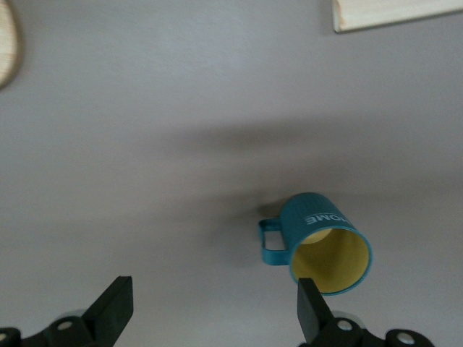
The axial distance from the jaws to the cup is 18 cm.
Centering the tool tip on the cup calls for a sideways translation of 13 cm to the right.
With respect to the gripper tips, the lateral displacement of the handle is 5 cm to the right.
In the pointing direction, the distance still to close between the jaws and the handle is 12 cm.
